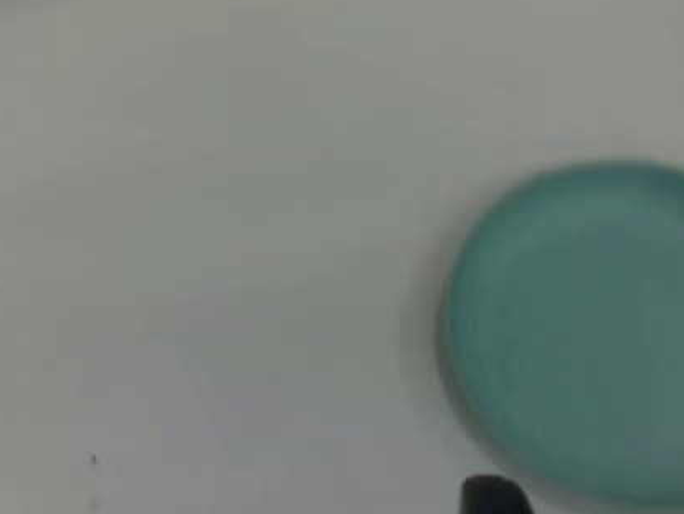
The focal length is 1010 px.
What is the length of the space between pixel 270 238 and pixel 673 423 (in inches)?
9.17

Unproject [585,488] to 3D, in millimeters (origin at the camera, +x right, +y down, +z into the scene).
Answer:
(118, 112, 486)

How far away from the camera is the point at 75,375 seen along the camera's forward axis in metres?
0.521

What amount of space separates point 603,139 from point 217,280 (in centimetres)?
23.7

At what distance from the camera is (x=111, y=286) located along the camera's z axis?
21.49 inches

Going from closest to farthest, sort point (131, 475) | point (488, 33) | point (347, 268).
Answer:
point (131, 475)
point (347, 268)
point (488, 33)

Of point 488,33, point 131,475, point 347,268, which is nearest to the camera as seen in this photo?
point 131,475

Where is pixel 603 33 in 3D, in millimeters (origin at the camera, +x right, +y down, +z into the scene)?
(160, -136, 631)

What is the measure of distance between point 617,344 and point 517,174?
0.115m

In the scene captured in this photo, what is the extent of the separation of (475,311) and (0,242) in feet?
0.855

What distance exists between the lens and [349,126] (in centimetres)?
59.7

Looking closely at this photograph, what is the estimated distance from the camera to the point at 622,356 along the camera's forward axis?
0.524 metres

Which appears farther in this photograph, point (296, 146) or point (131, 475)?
point (296, 146)

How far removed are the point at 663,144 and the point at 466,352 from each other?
18.1 cm

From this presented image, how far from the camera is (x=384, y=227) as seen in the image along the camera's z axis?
564 millimetres

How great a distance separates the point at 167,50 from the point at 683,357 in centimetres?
34.7

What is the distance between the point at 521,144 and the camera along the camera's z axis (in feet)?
1.937

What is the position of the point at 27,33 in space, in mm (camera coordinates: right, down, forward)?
(-191, -135, 629)

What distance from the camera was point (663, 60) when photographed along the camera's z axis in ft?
2.037

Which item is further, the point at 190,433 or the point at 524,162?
the point at 524,162

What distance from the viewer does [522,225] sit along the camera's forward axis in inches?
21.74

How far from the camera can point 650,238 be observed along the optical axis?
559mm
